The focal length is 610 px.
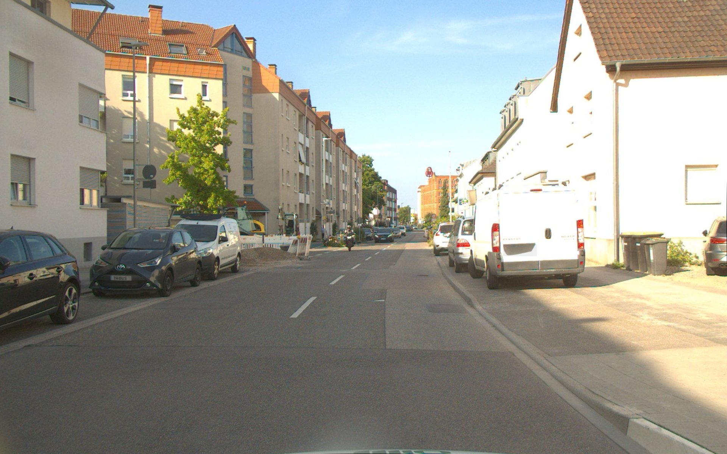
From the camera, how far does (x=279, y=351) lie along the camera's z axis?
7332mm

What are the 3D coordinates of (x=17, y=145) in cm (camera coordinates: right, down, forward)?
(-1000, -211, 1736)

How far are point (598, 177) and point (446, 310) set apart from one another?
38.9 feet

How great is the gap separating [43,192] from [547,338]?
16.3 metres

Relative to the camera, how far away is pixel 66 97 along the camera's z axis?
20172mm

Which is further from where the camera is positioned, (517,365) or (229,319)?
(229,319)

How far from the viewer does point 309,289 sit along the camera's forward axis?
48.5 ft

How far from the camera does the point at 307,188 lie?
63.5 metres

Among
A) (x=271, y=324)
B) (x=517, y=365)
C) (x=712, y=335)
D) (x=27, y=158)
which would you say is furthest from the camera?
(x=27, y=158)

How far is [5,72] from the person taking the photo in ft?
55.5

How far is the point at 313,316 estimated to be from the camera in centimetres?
1030

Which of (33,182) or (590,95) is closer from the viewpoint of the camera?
(33,182)

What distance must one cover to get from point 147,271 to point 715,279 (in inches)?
508

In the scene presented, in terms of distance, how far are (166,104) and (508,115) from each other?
80.6ft

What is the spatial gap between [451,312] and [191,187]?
32.0m

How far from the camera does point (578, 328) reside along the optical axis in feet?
29.4

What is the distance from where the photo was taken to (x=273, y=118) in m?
50.1

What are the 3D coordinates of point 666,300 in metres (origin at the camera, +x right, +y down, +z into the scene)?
(5.42, 1.35, 11.15)

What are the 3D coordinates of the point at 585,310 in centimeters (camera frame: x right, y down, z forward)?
(376, 144, 1062)

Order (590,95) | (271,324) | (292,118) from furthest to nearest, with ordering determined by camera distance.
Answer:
(292,118) → (590,95) → (271,324)

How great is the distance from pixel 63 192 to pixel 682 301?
1804 centimetres

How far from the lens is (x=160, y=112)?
142ft

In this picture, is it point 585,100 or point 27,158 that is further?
point 585,100
